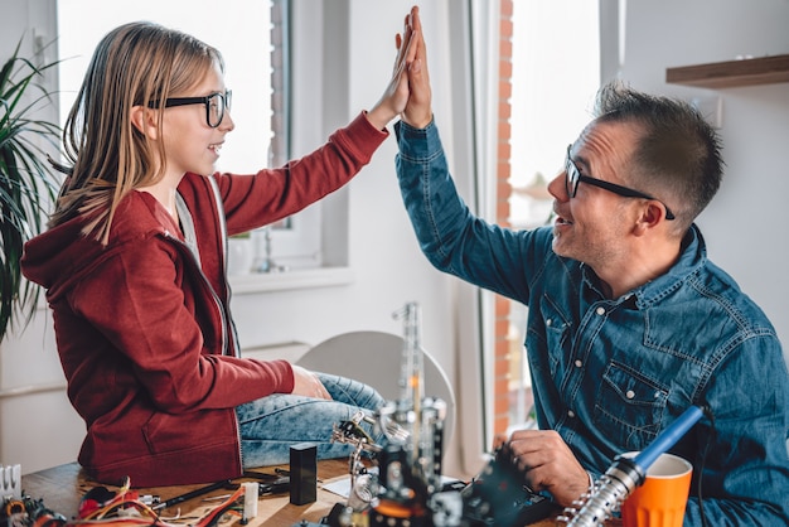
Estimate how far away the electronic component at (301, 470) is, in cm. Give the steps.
Edge pixels: (302, 443), (302, 505)
True span ≈ 8.8 cm
Span in pixels = 505 − 443 = 62 px
Focal length ≈ 830 px
Depth = focal length × true span ÷ span in pixels = 830 × 8.8 ÷ 62 = 117.8 cm
